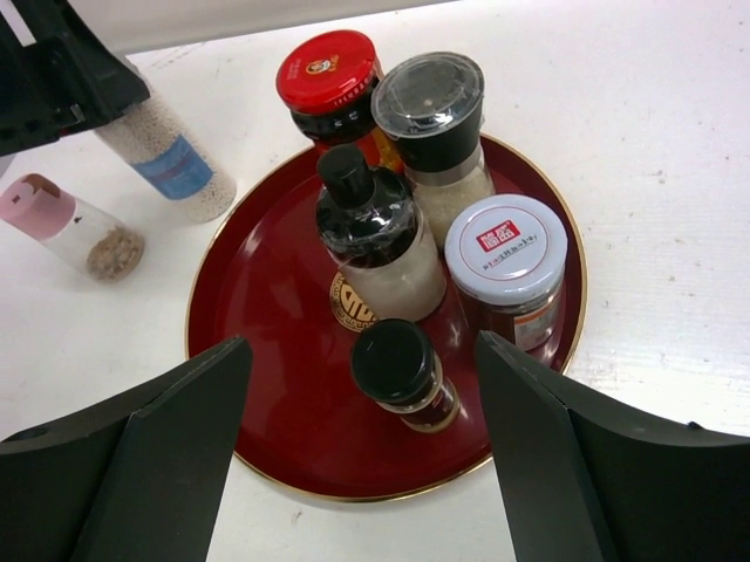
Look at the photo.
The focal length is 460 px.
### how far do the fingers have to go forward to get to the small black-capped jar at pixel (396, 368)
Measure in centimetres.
Estimated 2.6 centimetres.

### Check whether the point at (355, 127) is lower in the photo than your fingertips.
No.

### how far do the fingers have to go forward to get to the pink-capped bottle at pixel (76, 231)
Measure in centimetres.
Estimated 21.4 centimetres.

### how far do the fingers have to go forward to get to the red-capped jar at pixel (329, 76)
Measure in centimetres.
Estimated 19.1 centimetres.

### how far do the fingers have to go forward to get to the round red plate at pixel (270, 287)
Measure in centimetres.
Estimated 16.9 centimetres.

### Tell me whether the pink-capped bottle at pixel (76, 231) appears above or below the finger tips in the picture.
In the picture, the pink-capped bottle at pixel (76, 231) is above the finger tips.

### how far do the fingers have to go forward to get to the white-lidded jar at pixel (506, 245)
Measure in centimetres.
Estimated 8.6 centimetres.

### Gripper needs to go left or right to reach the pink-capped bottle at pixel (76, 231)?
Left for the pink-capped bottle at pixel (76, 231).

